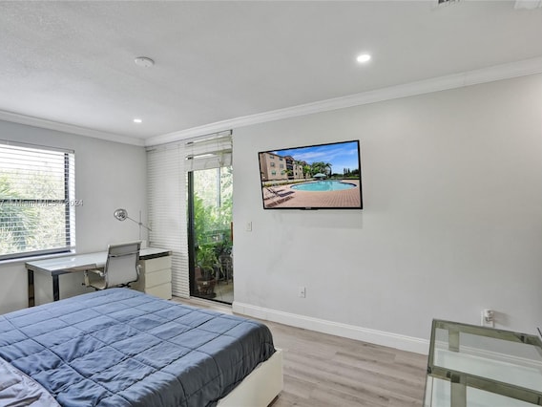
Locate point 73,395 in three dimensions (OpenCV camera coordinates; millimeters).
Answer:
(-881, 856, 1288)

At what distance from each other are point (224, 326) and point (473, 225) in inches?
86.6

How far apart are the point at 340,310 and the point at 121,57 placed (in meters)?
3.02

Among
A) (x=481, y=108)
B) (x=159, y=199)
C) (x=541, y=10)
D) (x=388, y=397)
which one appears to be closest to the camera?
(x=541, y=10)

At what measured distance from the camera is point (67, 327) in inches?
78.1

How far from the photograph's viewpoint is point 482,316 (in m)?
2.47

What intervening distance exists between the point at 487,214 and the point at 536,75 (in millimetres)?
1127

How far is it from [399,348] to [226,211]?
259 cm

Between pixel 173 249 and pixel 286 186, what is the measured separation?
227cm

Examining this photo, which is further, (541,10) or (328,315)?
(328,315)

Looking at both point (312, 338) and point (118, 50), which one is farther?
point (312, 338)

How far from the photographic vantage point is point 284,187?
336 cm

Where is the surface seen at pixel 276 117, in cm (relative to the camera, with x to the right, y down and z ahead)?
(6, -102, 345)

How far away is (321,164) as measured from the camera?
122 inches

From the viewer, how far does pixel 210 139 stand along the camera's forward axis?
13.4ft

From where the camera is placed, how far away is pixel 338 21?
175cm

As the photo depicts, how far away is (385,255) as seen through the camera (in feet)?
9.41

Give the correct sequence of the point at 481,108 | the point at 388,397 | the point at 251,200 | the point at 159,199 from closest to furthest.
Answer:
the point at 388,397 < the point at 481,108 < the point at 251,200 < the point at 159,199

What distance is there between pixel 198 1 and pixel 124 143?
3512mm

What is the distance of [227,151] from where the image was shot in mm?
3934

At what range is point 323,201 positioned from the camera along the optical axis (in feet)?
10.3

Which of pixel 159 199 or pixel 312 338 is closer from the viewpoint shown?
pixel 312 338

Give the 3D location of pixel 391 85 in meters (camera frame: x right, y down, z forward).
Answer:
(1.12, -1.09, 2.72)
